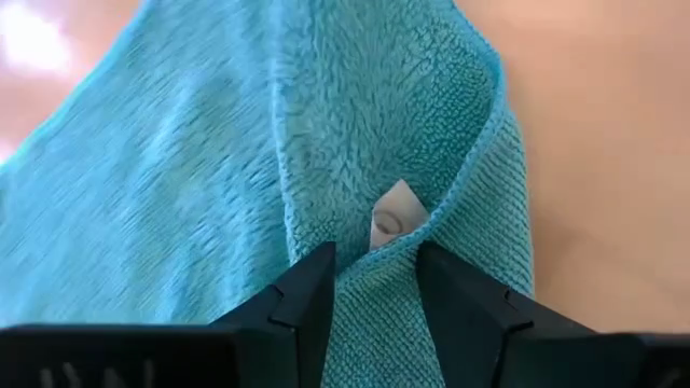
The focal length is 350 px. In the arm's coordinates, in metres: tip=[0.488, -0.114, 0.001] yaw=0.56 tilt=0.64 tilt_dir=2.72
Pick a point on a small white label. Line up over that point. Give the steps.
Small white label: pixel (394, 210)
Where the gripper would land: (380, 258)
Gap right in the picture ~ 0.004 m
Gap up in the picture ~ 0.015 m
Picture right, in the arm's axes = (cos(yaw), sin(yaw)) = (cos(0.56), sin(0.56)) = (0.847, 0.531)
Picture up, in the arm's axes = (-sin(yaw), cos(yaw)) = (-0.531, 0.847)
Move = gap right * picture right + gap up * picture up = 0.004 * (0.847, 0.531) + 0.015 * (-0.531, 0.847) = (-0.005, 0.015) m
New position = tip + move = (0.488, -0.114) + (-0.005, 0.015) = (0.483, -0.099) m
Distance to move = sqrt((-0.005)**2 + 0.015**2) = 0.016 m
Lined up before the move (within 0.02 m)? 0.016 < 0.02, so yes
